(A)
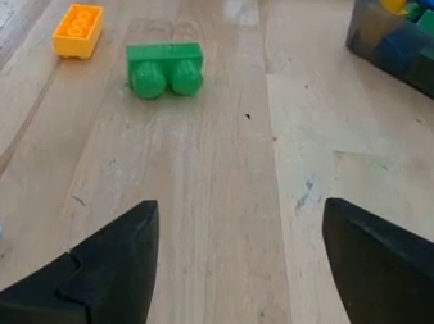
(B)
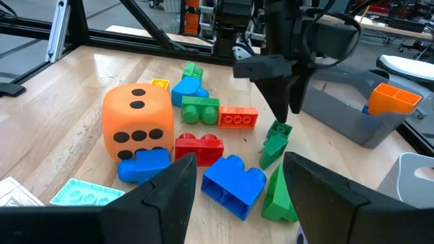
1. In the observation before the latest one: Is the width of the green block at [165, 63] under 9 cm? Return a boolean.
True
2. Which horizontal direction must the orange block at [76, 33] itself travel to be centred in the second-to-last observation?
Right.
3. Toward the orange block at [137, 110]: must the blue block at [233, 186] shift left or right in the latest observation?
Left.
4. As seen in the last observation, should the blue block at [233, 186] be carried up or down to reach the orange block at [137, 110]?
Up.
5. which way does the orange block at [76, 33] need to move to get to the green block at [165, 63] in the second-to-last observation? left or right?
Right.
